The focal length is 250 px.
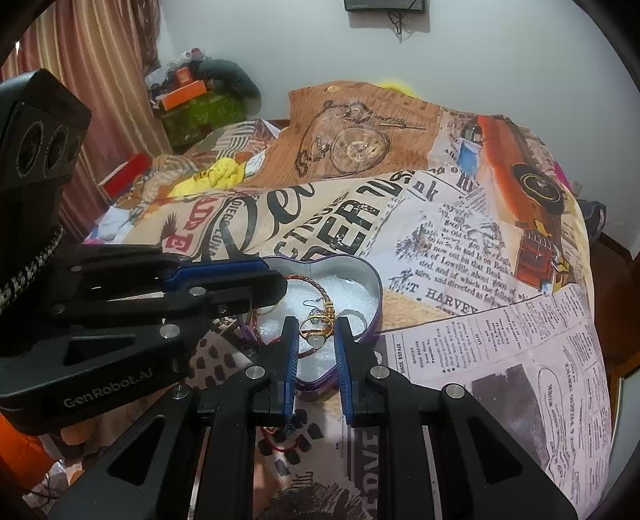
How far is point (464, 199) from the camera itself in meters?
0.293

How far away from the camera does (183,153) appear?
1466 millimetres

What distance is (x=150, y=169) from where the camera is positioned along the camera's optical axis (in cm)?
82.5

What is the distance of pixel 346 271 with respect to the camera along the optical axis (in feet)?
0.588

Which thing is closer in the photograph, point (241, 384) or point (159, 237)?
point (241, 384)

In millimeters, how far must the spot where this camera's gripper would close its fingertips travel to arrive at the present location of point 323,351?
19

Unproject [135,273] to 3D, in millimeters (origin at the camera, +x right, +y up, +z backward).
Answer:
(-89, -4, -101)

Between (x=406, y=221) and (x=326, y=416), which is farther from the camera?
(x=406, y=221)

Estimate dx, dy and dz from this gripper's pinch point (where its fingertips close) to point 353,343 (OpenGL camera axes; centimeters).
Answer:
(1.6, 0.4, 3.1)

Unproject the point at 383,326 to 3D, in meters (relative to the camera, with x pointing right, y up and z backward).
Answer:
(0.053, -0.046, -0.174)

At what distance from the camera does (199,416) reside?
2.44 inches

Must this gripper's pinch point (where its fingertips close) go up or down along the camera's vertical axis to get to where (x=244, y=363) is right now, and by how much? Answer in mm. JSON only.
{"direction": "down", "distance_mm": 31}

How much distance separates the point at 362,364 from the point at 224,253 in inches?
8.83

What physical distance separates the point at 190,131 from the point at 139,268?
1601 millimetres

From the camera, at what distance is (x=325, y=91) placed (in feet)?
1.675

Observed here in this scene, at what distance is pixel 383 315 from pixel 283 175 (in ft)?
1.440

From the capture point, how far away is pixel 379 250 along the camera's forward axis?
0.742ft

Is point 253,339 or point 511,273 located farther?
point 511,273

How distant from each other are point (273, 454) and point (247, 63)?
183.8cm

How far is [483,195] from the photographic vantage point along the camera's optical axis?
0.994ft

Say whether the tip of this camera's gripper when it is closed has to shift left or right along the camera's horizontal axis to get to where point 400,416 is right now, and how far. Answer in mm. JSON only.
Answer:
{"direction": "right", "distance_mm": 24}

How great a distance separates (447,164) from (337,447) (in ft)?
1.364

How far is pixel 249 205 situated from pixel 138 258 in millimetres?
201

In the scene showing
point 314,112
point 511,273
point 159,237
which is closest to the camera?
point 511,273

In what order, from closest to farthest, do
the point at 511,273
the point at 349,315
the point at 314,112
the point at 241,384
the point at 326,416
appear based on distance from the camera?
the point at 241,384 → the point at 326,416 → the point at 349,315 → the point at 511,273 → the point at 314,112

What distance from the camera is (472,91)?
31.74 inches

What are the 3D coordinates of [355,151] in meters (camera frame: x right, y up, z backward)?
(0.092, 0.239, -0.479)
